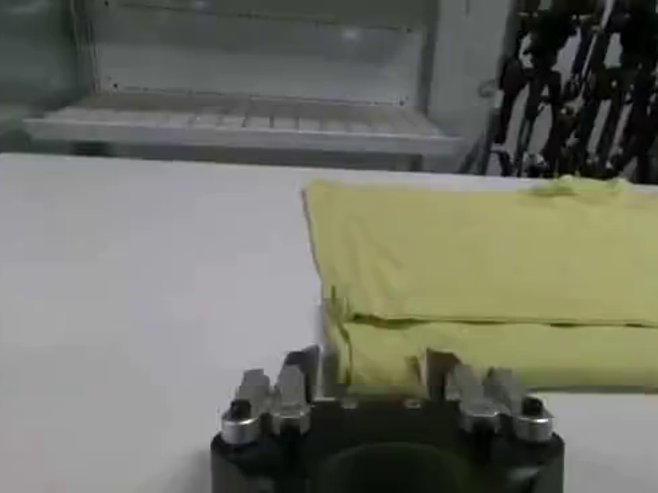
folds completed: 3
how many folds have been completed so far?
3 folds have been completed.
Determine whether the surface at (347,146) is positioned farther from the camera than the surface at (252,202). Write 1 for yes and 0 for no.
1
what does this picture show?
a robot gripper is reaching toward a piece of yellow-green cloth that's partly folded on a white table.
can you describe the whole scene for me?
a black and silver gripper is at the bottom of the view, right by the edge of a yellowish cloth lying on a white tabletop. behind the table there's a pale shelf-like structure, and some dark equipment stands at the upper right.
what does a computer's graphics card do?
it renders images and video so they can be shown on a screen.
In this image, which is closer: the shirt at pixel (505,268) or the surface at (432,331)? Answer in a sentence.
Of the surface at (432,331) and the shirt at pixel (505,268), the one nearer the lens is the surface at (432,331).
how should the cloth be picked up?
pinch an edge gently and lift slowly
